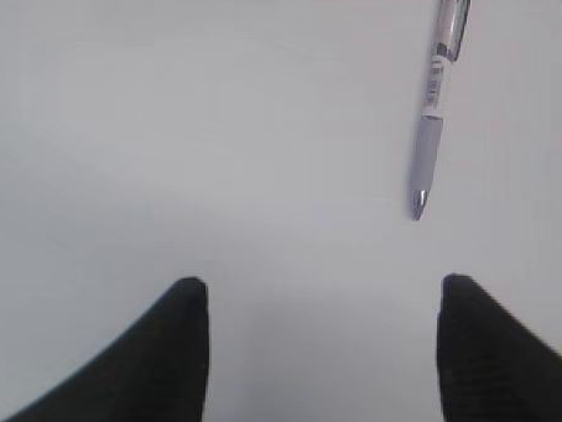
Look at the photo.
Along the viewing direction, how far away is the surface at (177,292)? That's 113 millimeters.
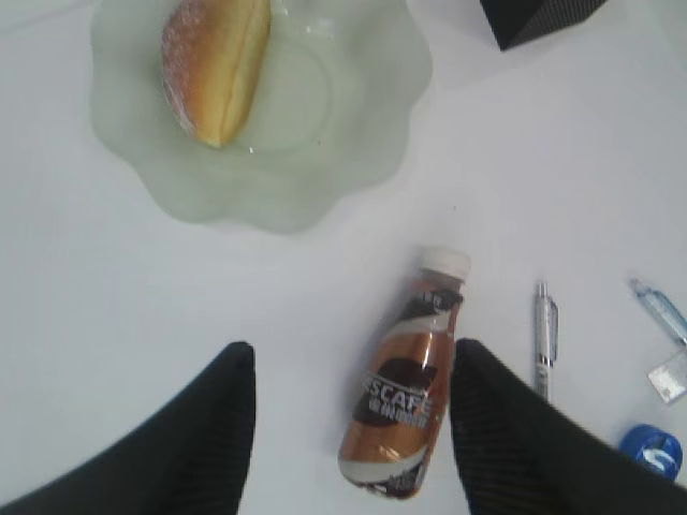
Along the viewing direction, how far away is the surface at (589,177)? That's 399 millimeters.
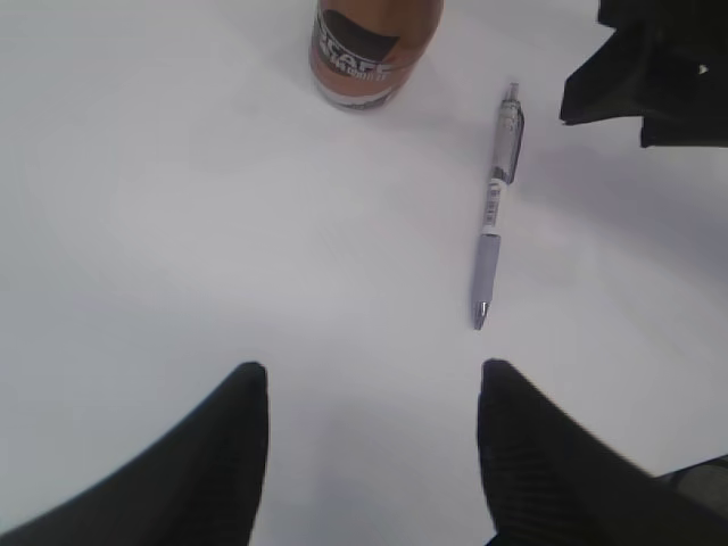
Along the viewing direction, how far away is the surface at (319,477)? That's 285 millimeters.
